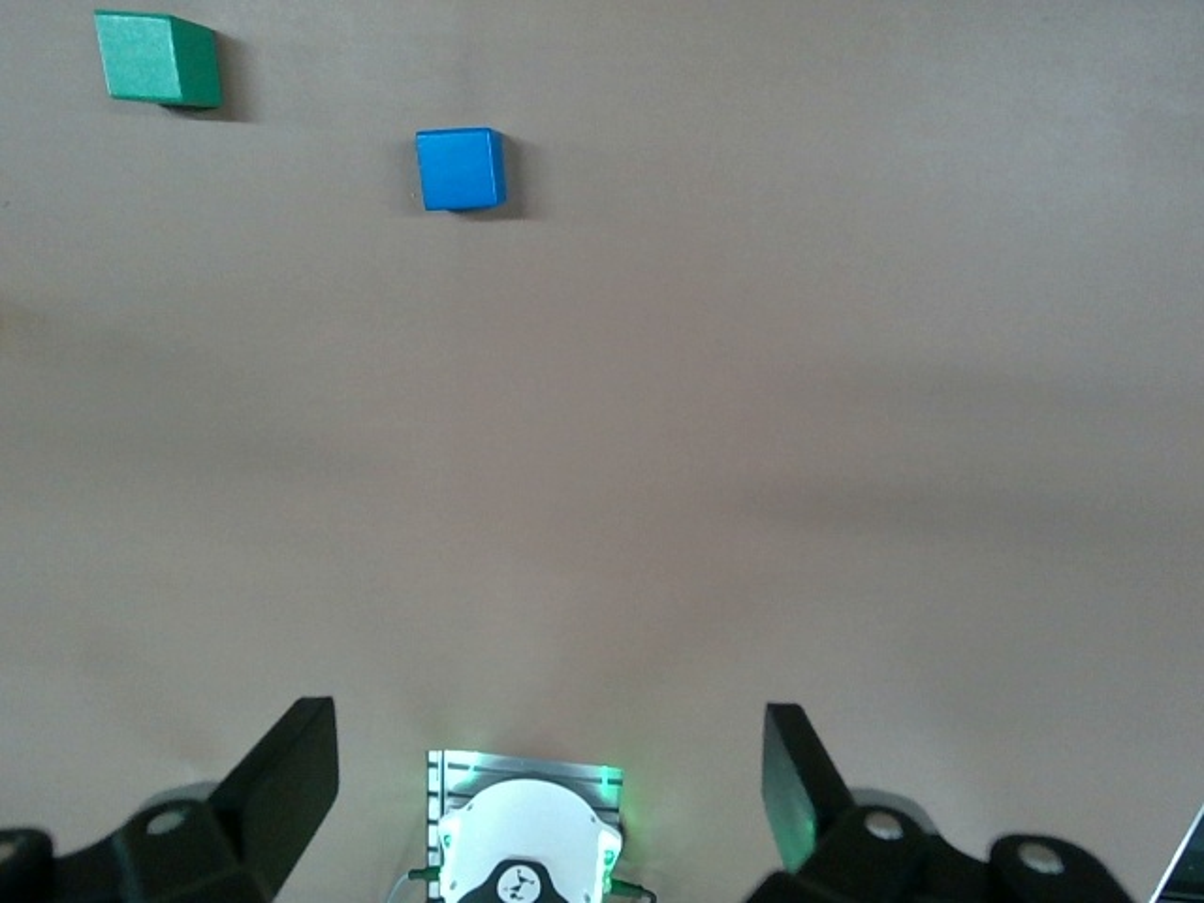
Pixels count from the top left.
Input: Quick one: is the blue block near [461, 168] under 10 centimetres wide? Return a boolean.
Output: true
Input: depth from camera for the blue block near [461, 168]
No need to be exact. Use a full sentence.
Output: The picture puts the blue block near [461, 168] at a depth of 48 centimetres.
